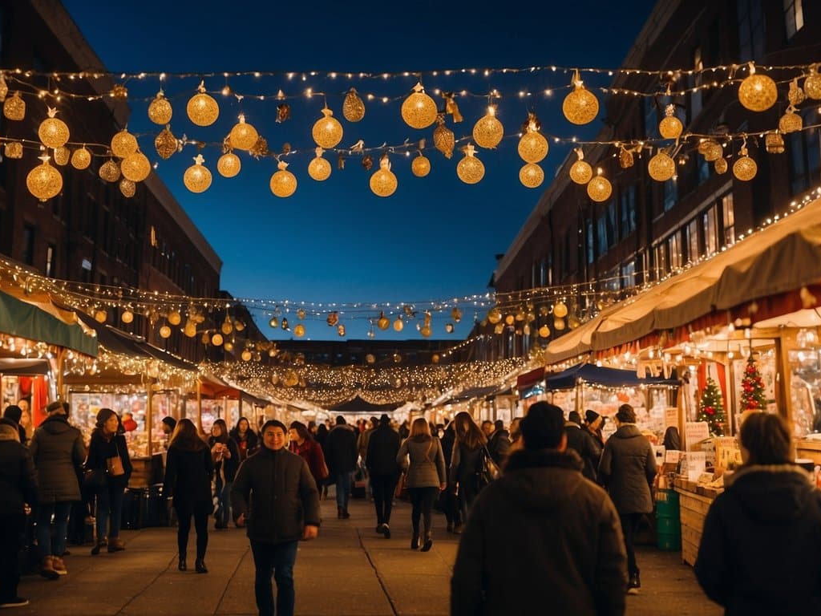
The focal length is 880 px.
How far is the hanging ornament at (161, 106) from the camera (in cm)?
1010.2
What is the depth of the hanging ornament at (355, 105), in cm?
1003.1
